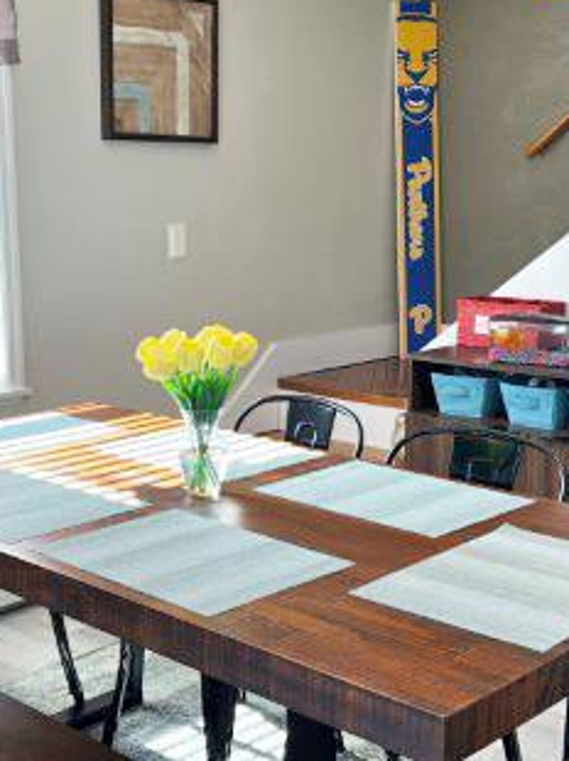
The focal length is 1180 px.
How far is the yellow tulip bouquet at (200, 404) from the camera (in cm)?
225.6
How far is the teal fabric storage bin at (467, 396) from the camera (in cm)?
357.0
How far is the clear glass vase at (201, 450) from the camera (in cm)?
231.6
